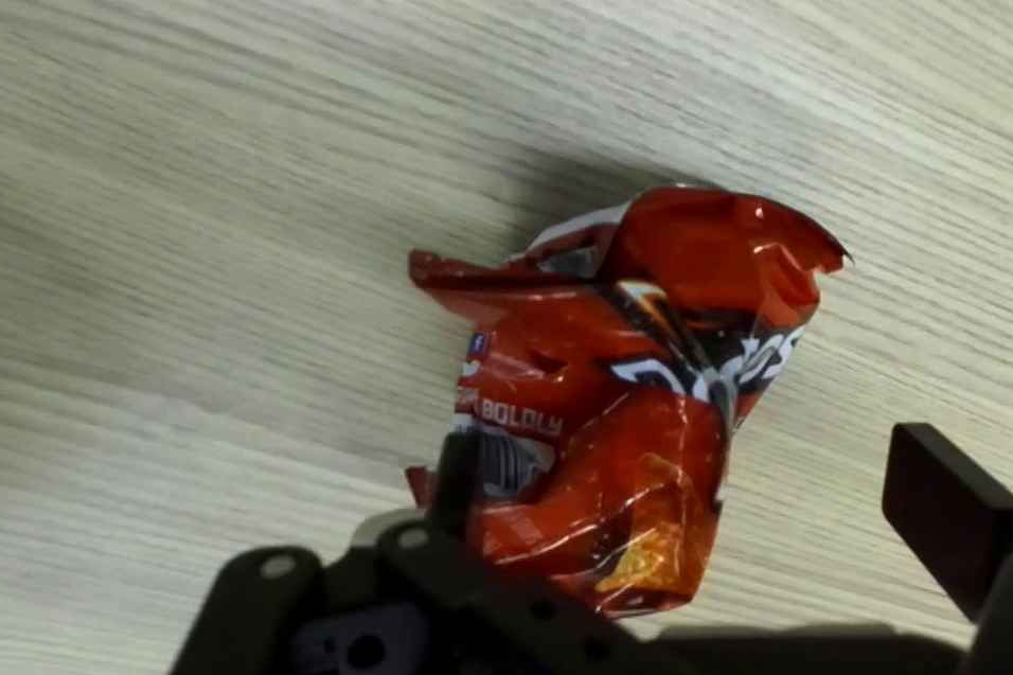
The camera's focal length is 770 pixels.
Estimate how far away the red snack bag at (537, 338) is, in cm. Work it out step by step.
Physical size ~ 7.7 cm
Edge pixels: (417, 285), (735, 427)
Size in the image = sqrt((735 - 417)**2 + (427 - 285)**2) = 348 px
Depth = focal length * physical size / size in the image = 770 * 7.7 / 348 = 17.0 cm
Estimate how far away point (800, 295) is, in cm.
19.0
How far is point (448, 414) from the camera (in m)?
0.234
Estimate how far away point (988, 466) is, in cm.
27.9
